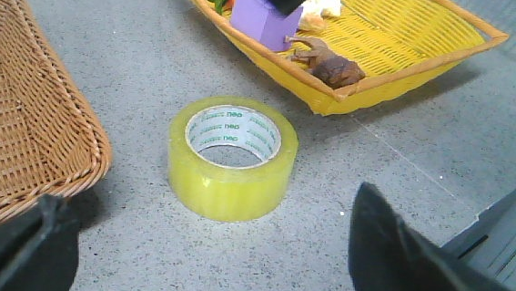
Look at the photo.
the tape span across: 4.0 inches.
distance from camera to the brown basket near (19, 135): 15.7 inches.
